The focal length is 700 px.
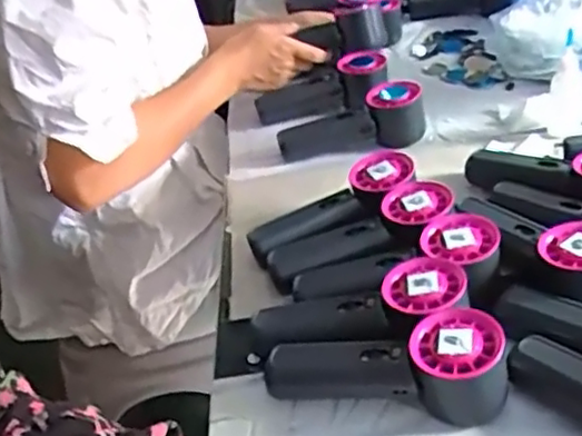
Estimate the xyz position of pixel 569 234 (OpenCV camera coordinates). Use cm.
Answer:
(20.2, 1.2, 50.4)

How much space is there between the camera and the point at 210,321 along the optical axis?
0.885 meters

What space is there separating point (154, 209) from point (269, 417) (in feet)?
1.344

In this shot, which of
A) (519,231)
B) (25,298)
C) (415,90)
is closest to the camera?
(519,231)

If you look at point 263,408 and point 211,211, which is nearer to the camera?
point 263,408

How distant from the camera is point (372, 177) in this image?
0.609 meters

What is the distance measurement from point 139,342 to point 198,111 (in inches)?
11.25

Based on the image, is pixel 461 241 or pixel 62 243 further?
pixel 62 243

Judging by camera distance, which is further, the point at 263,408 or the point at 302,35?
the point at 302,35

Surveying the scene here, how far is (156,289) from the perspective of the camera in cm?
85.0

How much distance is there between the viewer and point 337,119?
2.548ft

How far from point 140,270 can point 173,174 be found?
4.90 inches

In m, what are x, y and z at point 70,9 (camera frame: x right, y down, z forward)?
(-0.197, -0.187, 0.635)

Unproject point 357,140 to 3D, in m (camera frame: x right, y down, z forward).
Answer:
(0.072, -0.083, 0.755)

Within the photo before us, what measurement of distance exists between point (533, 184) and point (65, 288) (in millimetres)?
575

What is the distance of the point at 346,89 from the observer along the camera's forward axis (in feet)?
2.671

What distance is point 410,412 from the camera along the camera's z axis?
0.460 metres

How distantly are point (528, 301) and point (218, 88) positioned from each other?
47.9 centimetres

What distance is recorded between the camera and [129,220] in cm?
82.5

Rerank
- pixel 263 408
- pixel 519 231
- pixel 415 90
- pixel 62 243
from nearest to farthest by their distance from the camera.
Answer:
pixel 263 408 < pixel 519 231 < pixel 415 90 < pixel 62 243

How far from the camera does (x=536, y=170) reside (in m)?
0.603

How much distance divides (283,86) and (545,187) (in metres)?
0.382

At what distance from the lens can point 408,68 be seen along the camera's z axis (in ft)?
3.038
